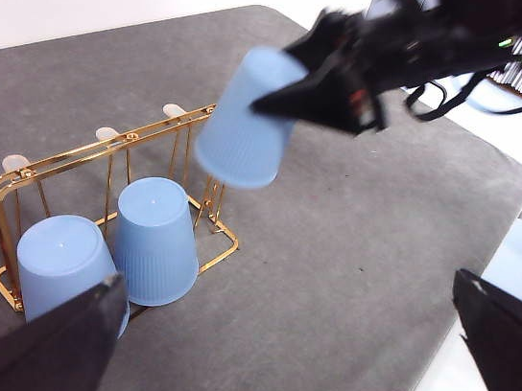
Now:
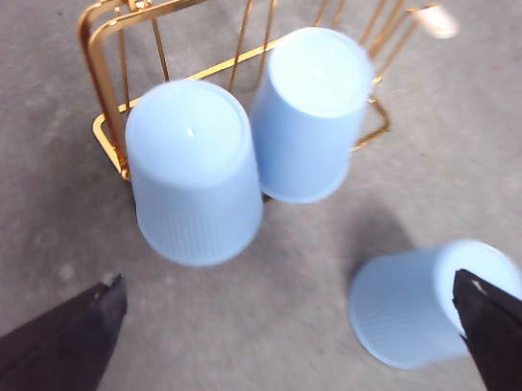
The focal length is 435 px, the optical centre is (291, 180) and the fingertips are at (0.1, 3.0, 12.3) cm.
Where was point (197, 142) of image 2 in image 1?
[65, 249]
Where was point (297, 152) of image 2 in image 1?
[147, 257]
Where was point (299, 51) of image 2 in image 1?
[139, 191]
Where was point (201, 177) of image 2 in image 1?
[69, 268]
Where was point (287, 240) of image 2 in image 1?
[158, 341]
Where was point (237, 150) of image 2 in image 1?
[94, 249]
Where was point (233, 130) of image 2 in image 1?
[91, 239]
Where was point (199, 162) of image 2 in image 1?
[67, 259]
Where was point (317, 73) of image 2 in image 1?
[151, 202]
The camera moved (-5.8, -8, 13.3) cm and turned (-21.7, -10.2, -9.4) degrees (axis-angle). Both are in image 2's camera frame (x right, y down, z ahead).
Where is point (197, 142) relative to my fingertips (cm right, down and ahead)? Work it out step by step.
Match in image 1: (65, 249)
Lens distortion: small
With the camera's turn undone = (65, 249) rotated by (21.7, 10.2, 9.4) degrees = (157, 53)
Shift in y = 53 - 142 = -89 px
Pixels from centre = 53 - 180 = -127 px
Depth = (focal length · move down - pixels from centre · move ahead) / shift = (435 · (-8) - (-127) · 13.3) / (-89) = (-3480 - (-1689.1)) / (-89) = -1790.9 / (-89) = 20.1 cm
Right of the camera = (x - centre x) · depth / focal length = (197 - 291) · 20.1 / 435 = -4.3 cm
Down from the camera = (y - centre y) · depth / focal length = (142 - 180) · 20.1 / 435 = -1.8 cm
From the fingertips = (right, down, depth) - fingertips = (-4.3, -1.8, 20.1) - (0.1, 3.0, 12.3) = (-4.4, -4.8, 7.8) cm
Would the fingertips close on that exact spot? no
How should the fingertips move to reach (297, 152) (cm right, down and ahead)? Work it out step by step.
Match in image 1: (147, 257)
Lens distortion: small
With the camera's turn undone = (147, 257) rotated by (21.7, 10.2, 9.4) degrees = (231, 73)
Shift in y = 73 - 152 = -79 px
Pixels from centre = 73 - 180 = -107 px
Depth = (focal length · move down - pixels from centre · move ahead) / shift = (435 · (-8) - (-107) · 13.3) / (-79) = (-3480 - (-1423.1)) / (-79) = -2056.9 / (-79) = 26.0 cm
Right of the camera = (x - centre x) · depth / focal length = (297 - 291) · 26.0 / 435 = 0.4 cm
Down from the camera = (y - centre y) · depth / focal length = (152 - 180) · 26.0 / 435 = -1.7 cm
From the fingertips = (right, down, depth) - fingertips = (0.4, -1.7, 26.0) - (0.1, 3.0, 12.3) = (0.3, -4.7, 13.7) cm
Would the fingertips close on that exact spot? no
